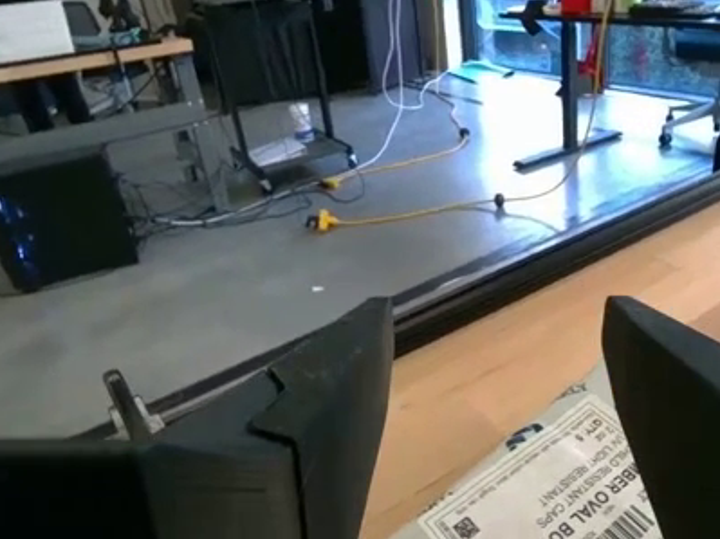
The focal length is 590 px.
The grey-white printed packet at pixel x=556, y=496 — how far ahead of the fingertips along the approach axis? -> 8.4 cm.
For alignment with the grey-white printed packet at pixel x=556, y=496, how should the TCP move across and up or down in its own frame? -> Right 3.5 cm; down 12.7 cm.
